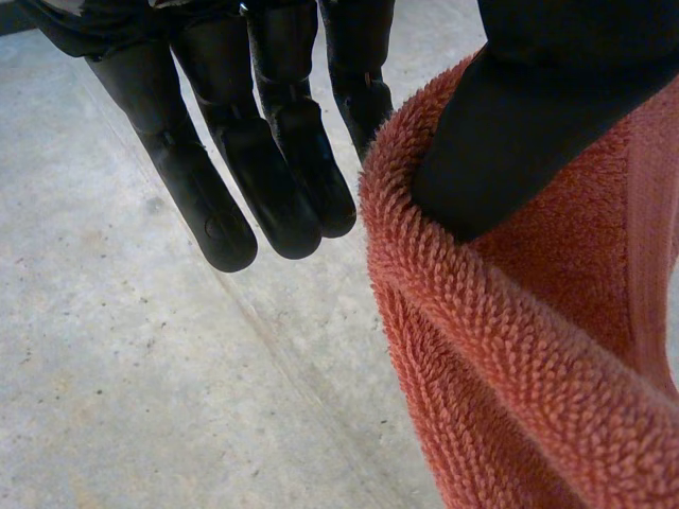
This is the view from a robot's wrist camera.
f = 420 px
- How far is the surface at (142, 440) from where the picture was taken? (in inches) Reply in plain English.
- Measured from the camera, the surface at (142, 440) is 25.5 inches away.
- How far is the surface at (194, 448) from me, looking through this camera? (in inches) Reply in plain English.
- Measured from the camera, the surface at (194, 448) is 25.6 inches away.
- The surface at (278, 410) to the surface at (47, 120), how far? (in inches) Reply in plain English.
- The actual distance between the surface at (278, 410) and the surface at (47, 120) is close to 34.4 inches.
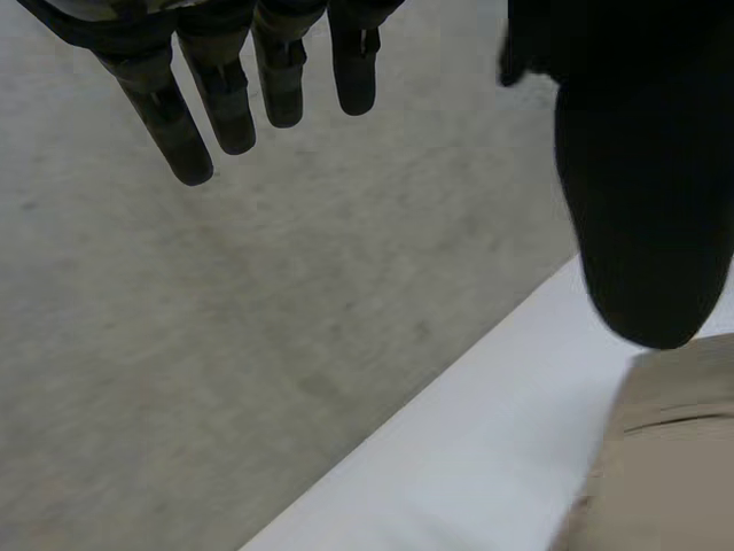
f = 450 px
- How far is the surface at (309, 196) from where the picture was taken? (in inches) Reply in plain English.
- Measured from the camera, the surface at (309, 196) is 26.3 inches away.
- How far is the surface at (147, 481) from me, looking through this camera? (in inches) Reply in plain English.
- Measured from the camera, the surface at (147, 481) is 20.9 inches away.
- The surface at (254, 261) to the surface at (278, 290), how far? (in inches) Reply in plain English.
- The actual distance between the surface at (254, 261) and the surface at (278, 290) is close to 2.1 inches.
